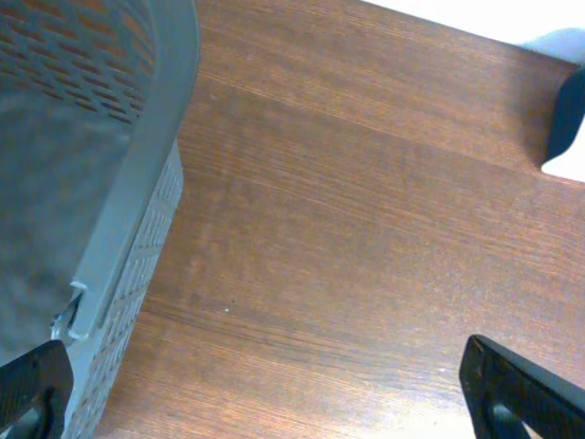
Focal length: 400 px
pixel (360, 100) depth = 18.3 inches.
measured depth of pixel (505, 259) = 18.3 inches.
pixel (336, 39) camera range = 18.5 inches.
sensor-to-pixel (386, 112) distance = 18.4 inches.
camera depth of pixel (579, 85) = 17.5 inches.
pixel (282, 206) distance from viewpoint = 17.5 inches.
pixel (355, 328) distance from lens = 17.4 inches.
